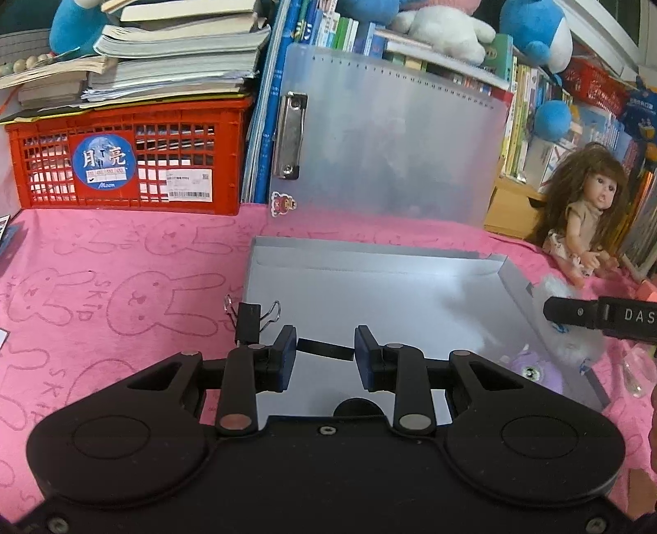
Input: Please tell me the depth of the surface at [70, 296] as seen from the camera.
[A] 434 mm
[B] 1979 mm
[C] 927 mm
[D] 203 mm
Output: [D] 203 mm
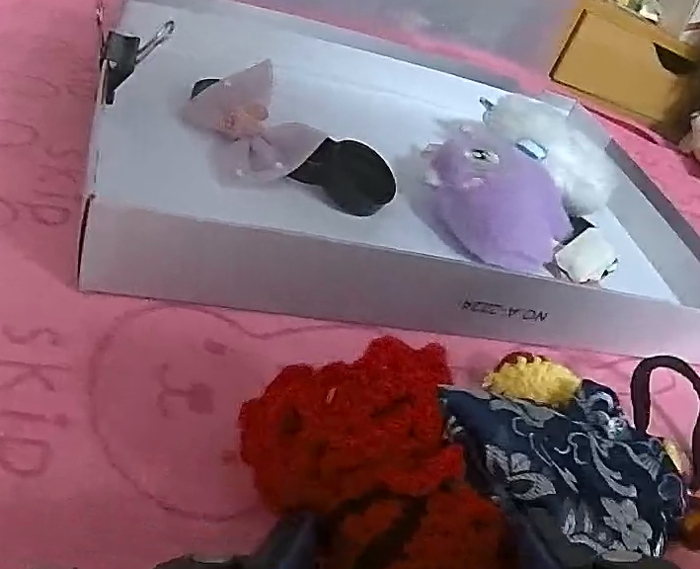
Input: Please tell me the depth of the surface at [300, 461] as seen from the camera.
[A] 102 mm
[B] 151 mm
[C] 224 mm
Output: [B] 151 mm
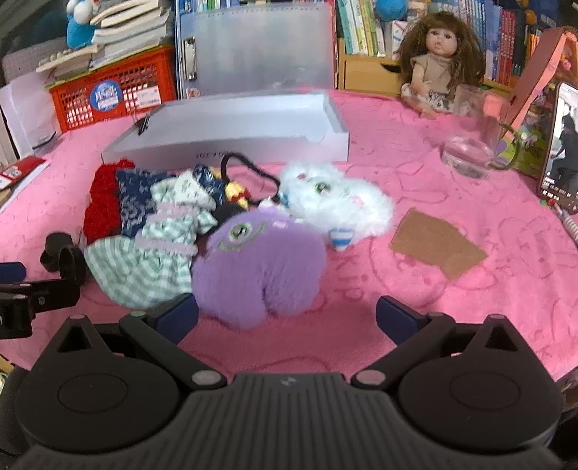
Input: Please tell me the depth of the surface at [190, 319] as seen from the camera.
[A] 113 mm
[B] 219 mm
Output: [A] 113 mm
